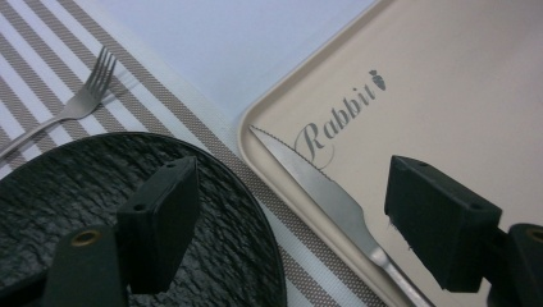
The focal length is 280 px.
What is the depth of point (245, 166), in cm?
20.4
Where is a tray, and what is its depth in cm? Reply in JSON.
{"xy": [434, 62], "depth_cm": 23.0}
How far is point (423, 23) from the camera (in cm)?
24.4
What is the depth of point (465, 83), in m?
0.22
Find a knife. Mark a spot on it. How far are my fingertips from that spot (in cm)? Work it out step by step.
Where the fingertips would meet: pixel (295, 172), depth: about 11.4 cm
Knife: pixel (332, 198), depth: about 18.9 cm
Ahead = object depth - fingertip depth = 18.9 - 11.4 = 7.5 cm
Right of the fingertips: about 3.2 cm
Down from the fingertips: about 2.3 cm
Total distance = sqrt(ahead^2 + right^2 + down^2) = sqrt(7.5^2 + 3.2^2 + 2.3^2) = 8.5 cm
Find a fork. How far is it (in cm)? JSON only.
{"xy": [83, 102], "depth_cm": 22.5}
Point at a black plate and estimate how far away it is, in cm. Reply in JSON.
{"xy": [64, 193], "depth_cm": 18.2}
